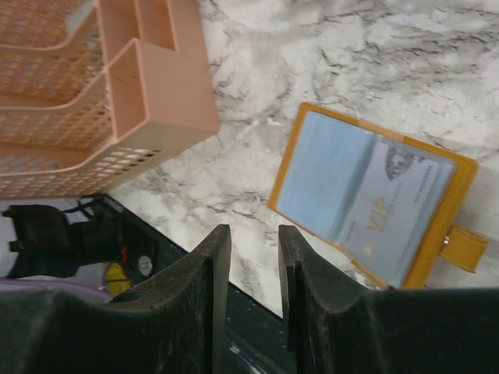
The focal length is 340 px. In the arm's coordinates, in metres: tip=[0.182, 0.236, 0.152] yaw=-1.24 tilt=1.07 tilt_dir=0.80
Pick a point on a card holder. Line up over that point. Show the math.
Card holder: at (448, 241)
Going straight down, the gripper lands at: (370, 216)
Error right in the image ~ 0.055 m
Error up in the image ~ -0.013 m
Image right, in the arm's axes = (cos(yaw), sin(yaw)) = (cos(-1.24), sin(-1.24)) = (0.325, -0.946)
Image up, in the arm's axes = (-sin(yaw), cos(yaw)) = (0.946, 0.325)
Move = error right * image right + error up * image up = 0.055 * (0.325, -0.946) + (-0.013) * (0.946, 0.325) = (0.006, -0.056) m
New position = tip + move = (0.182, 0.236) + (0.006, -0.056) = (0.188, 0.180) m
Distance to move = sqrt(0.006**2 + (-0.056)**2) = 0.056 m
Already lined up (within 0.02 m)? 0.056 >= 0.02, so no
